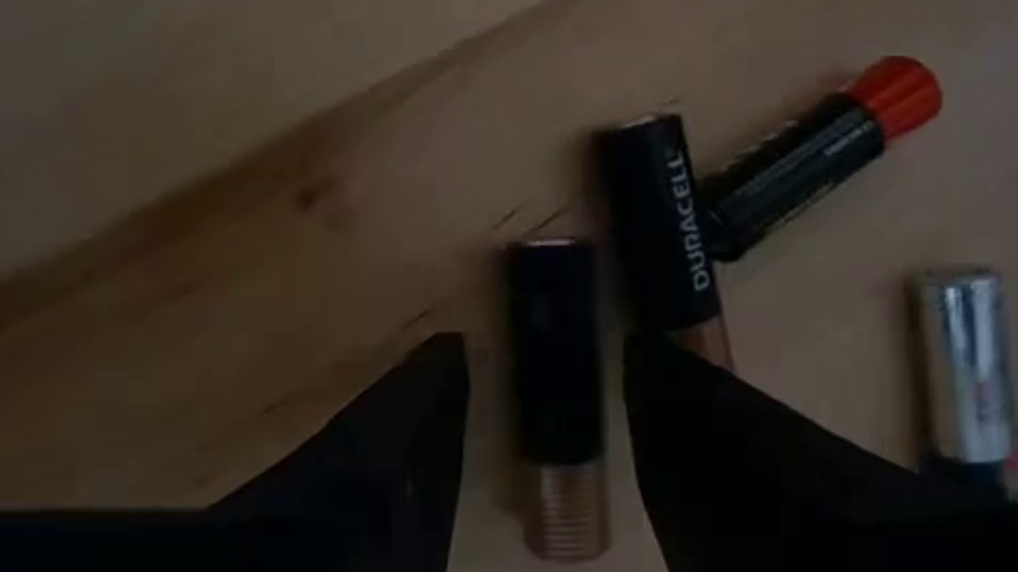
- Report the longest visible dimension of the silver-grey battery located at (960,315). (in cm)
- I make the silver-grey battery located at (960,315) about 4.3 centimetres.
